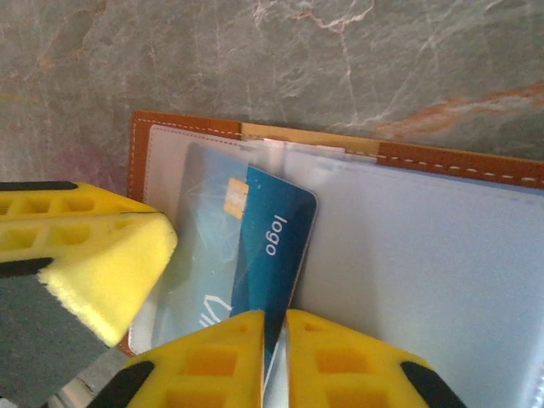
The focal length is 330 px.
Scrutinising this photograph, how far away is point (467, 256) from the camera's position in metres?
0.068

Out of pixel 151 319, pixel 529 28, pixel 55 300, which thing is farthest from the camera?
pixel 151 319

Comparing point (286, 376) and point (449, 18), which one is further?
point (286, 376)

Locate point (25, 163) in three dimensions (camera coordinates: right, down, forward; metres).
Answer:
(-0.161, -0.024, 0.212)

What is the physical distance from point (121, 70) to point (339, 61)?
0.322ft

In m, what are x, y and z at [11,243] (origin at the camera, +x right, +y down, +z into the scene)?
(-0.073, 0.012, 0.091)

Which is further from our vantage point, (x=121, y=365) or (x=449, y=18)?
(x=121, y=365)

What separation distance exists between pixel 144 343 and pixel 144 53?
0.124 m

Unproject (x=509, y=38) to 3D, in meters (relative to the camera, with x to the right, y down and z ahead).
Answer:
(0.044, -0.031, 0.062)

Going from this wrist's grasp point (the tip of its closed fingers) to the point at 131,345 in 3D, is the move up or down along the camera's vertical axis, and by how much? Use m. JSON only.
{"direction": "down", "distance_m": 0.034}

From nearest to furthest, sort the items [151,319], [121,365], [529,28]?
[529,28] < [151,319] < [121,365]

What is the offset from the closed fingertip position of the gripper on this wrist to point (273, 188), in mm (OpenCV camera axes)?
(-1, -39, 0)

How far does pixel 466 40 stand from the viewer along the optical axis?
66 mm

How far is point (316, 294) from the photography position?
90 millimetres

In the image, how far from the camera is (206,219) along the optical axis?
0.112 meters

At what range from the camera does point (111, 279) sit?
95mm

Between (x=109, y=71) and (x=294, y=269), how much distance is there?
118 millimetres

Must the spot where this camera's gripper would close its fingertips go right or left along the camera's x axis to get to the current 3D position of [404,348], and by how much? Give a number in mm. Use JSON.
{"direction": "right", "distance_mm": 30}

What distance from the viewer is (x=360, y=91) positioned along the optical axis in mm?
80

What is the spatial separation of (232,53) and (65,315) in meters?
0.089

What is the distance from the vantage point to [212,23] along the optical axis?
105mm

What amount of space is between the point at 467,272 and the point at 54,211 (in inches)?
4.57

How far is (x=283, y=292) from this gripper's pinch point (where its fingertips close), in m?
0.009

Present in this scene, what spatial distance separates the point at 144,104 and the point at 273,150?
6.7cm

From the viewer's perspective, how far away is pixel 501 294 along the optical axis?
6.4 centimetres

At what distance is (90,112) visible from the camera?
15.6cm

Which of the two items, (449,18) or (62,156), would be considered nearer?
(449,18)
